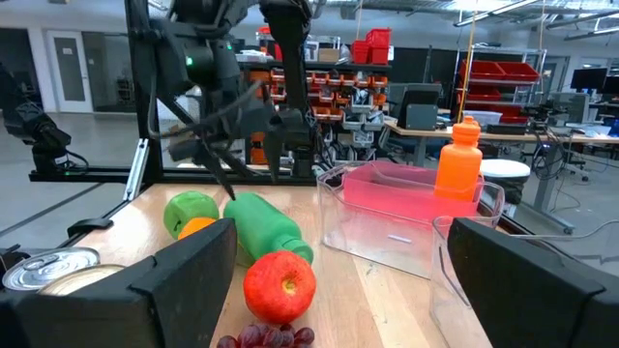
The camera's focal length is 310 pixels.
The red apple at (280,279) is at a depth of 0.305 meters.
Side to side, the width of the red apple at (280,279) is about 0.071 meters.
